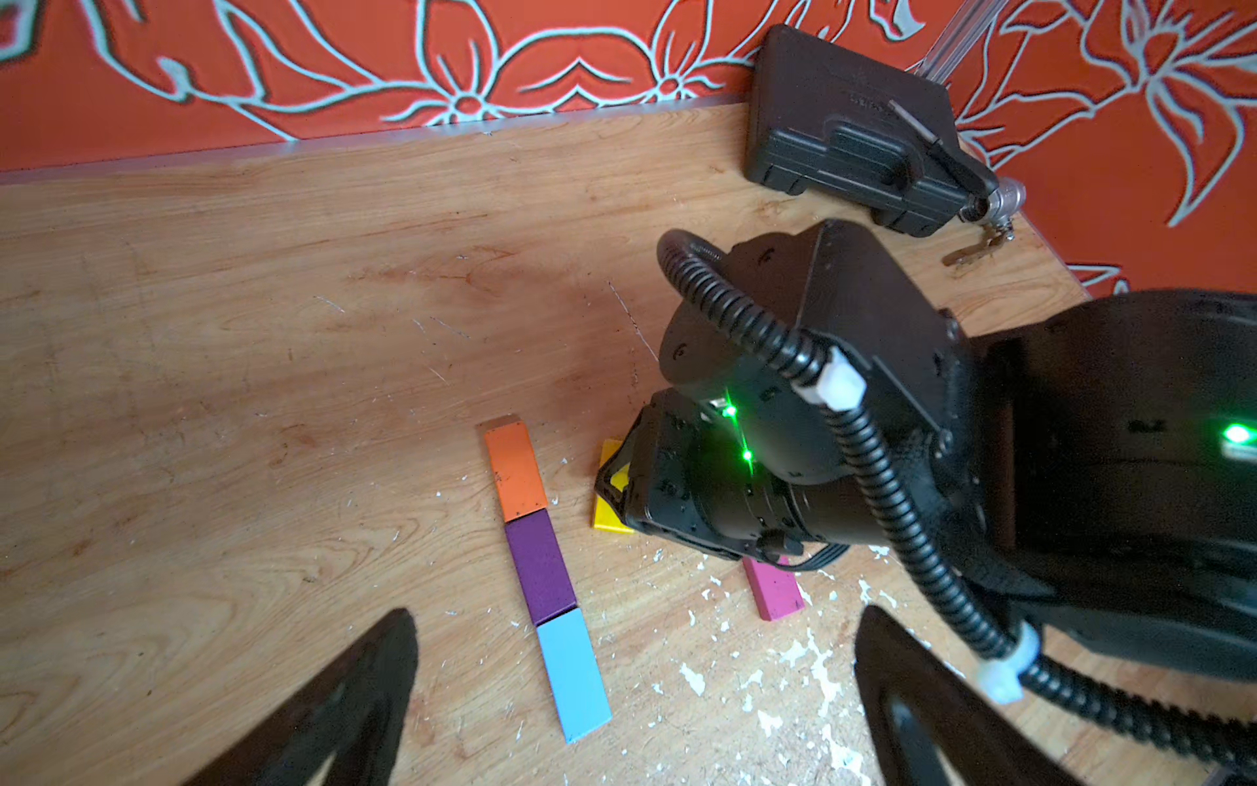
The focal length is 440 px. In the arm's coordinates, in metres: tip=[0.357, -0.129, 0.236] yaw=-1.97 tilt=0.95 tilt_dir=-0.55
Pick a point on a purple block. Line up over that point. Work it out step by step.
Purple block: pixel (541, 568)
Spot straight below the gripper: (569, 622)
Error right in the picture ≈ -0.021 m
Error up in the picture ≈ 0.029 m
Picture right, in the arm's axes = (cos(yaw), sin(yaw)) = (cos(-1.97), sin(-1.97)) = (-0.389, -0.921)
Picture up, in the arm's axes = (-sin(yaw), cos(yaw)) = (0.921, -0.389)
Move = error right * picture right + error up * picture up = -0.021 * (-0.389, -0.921) + 0.029 * (0.921, -0.389) = (0.035, 0.008) m
New position = tip + move = (0.357, -0.129) + (0.035, 0.008) = (0.392, -0.121) m
Length of the move = sqrt(0.035^2 + 0.008^2) = 0.036 m
Lined up already (within 0.02 m)? 0.036 >= 0.02, so no
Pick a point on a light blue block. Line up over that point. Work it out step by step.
Light blue block: pixel (575, 673)
Spot straight below the gripper: (569, 622)
Error right in the picture ≈ 0.005 m
Error up in the picture ≈ -0.025 m
Picture right, in the arm's axes = (cos(yaw), sin(yaw)) = (cos(-1.97), sin(-1.97)) = (-0.389, -0.921)
Picture up, in the arm's axes = (-sin(yaw), cos(yaw)) = (0.921, -0.389)
Move = error right * picture right + error up * picture up = 0.005 * (-0.389, -0.921) + (-0.025) * (0.921, -0.389) = (-0.025, 0.005) m
New position = tip + move = (0.357, -0.129) + (-0.025, 0.005) = (0.332, -0.124) m
Length of the move = sqrt((-0.025)^2 + 0.005^2) = 0.025 m
Lined up already (within 0.02 m)? 0.025 >= 0.02, so no
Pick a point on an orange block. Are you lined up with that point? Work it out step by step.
Orange block: pixel (516, 477)
Spot straight below the gripper: (569, 622)
Error right in the picture ≈ -0.043 m
Error up in the picture ≈ 0.083 m
Picture right, in the arm's axes = (cos(yaw), sin(yaw)) = (cos(-1.97), sin(-1.97)) = (-0.389, -0.921)
Picture up, in the arm's axes = (-sin(yaw), cos(yaw)) = (0.921, -0.389)
Move = error right * picture right + error up * picture up = -0.043 * (-0.389, -0.921) + 0.083 * (0.921, -0.389) = (0.093, 0.007) m
New position = tip + move = (0.357, -0.129) + (0.093, 0.007) = (0.450, -0.122) m
Length of the move = sqrt(0.093^2 + 0.007^2) = 0.093 m
Lined up (within 0.02 m)? 0.093 >= 0.02, so no
